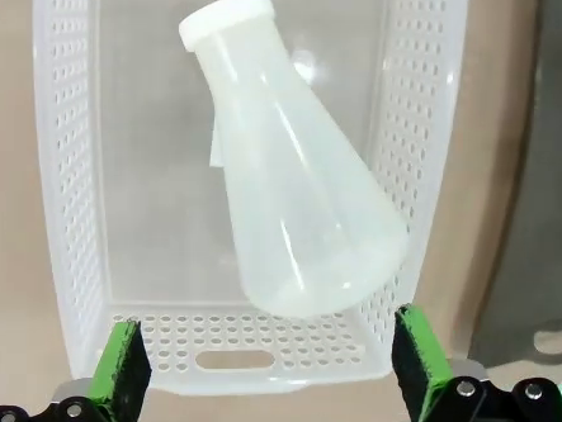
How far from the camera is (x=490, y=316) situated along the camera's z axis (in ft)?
1.314

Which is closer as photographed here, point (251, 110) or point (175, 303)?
point (251, 110)

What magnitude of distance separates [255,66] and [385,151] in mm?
113

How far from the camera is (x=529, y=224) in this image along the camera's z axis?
0.368m

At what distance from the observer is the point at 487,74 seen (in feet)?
1.004

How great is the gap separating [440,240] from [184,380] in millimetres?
222

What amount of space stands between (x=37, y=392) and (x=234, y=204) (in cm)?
27.9

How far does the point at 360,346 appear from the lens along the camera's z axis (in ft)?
1.027

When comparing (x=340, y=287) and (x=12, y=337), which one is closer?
(x=340, y=287)

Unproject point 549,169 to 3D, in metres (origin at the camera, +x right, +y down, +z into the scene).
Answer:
(0.232, -0.034, 0.349)

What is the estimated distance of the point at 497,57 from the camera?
0.302 meters

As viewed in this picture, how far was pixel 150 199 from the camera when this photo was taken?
29.8 centimetres

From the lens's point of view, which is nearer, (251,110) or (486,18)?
(251,110)

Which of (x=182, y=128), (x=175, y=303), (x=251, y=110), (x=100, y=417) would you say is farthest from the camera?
(x=175, y=303)

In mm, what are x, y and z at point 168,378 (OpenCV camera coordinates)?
(-72, 109, 279)

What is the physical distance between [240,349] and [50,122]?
0.193 meters

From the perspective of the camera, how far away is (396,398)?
16.74 inches

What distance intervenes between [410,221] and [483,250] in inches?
5.87

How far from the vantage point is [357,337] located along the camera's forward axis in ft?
1.050

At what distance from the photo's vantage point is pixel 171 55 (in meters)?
0.264

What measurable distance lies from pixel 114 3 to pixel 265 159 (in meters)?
0.136

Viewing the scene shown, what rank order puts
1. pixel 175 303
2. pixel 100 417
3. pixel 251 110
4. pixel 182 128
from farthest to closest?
pixel 175 303
pixel 182 128
pixel 251 110
pixel 100 417

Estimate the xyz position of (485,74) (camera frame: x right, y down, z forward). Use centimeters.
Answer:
(15.1, -9.9, 30.6)
